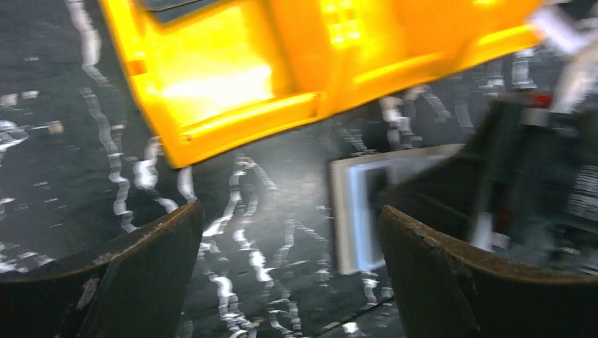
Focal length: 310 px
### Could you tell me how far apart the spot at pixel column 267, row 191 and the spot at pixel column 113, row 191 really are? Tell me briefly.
About 11.2 cm.

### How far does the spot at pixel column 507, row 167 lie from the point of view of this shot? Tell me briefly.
Maybe 17.0 cm.

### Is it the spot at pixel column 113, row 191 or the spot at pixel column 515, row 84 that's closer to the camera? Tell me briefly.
The spot at pixel column 113, row 191.

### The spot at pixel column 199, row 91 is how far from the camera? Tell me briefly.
Roughly 22.3 cm from the viewpoint.

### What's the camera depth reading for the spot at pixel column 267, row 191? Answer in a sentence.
It's about 25.1 cm away.

